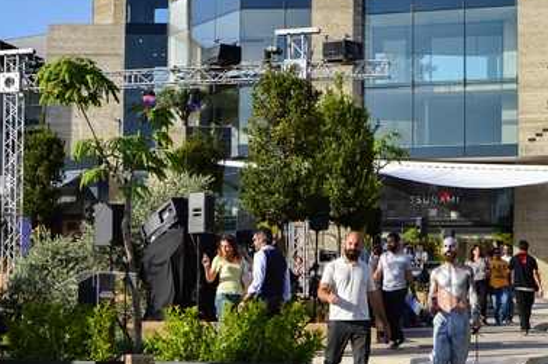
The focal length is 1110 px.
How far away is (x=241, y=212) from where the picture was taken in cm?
2570

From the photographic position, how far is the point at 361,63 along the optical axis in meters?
32.1

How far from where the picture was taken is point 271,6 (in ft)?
139

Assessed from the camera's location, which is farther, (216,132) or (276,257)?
(216,132)

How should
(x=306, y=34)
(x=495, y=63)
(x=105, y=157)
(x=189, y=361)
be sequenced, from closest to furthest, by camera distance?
(x=189, y=361), (x=105, y=157), (x=306, y=34), (x=495, y=63)

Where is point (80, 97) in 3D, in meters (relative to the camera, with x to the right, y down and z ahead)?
(-2.26, -0.98, 13.06)

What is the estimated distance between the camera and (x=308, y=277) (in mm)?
23922

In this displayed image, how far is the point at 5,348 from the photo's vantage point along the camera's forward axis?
10.0m

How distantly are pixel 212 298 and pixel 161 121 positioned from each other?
13.4ft

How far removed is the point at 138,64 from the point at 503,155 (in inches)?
677

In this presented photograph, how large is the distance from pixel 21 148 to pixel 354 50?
9.94 m

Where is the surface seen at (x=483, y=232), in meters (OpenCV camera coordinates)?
(7.60, 1.84, 40.36)

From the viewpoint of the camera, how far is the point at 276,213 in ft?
79.2

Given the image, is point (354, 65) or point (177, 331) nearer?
point (177, 331)

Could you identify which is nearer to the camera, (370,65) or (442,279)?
(442,279)

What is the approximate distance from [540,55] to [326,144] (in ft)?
49.4

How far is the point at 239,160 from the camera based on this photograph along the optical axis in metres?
40.1

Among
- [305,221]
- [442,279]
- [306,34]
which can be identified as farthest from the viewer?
[306,34]

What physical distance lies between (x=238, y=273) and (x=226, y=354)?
476 cm

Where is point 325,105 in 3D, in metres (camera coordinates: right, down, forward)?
(1.26, -1.88, 27.43)

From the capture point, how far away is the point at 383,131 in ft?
132

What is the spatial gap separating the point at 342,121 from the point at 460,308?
16.9 meters

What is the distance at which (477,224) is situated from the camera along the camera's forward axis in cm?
4022
